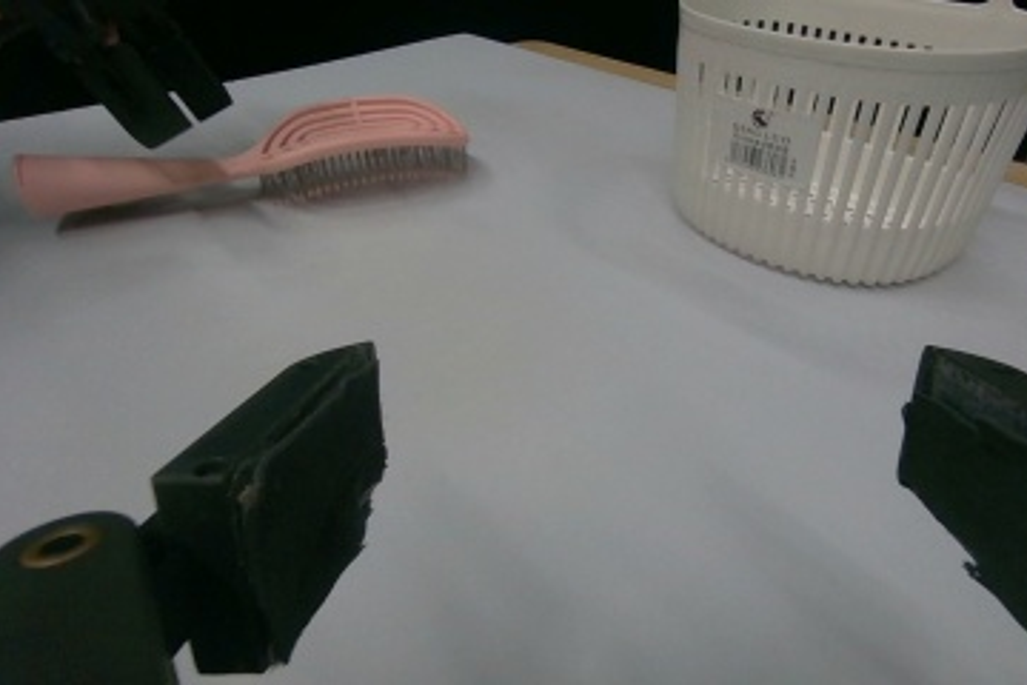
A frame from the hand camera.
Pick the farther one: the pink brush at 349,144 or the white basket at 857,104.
The pink brush

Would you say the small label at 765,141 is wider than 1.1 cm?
Yes

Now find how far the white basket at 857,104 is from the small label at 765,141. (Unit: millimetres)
38 mm

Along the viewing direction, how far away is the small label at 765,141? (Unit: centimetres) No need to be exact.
26 cm

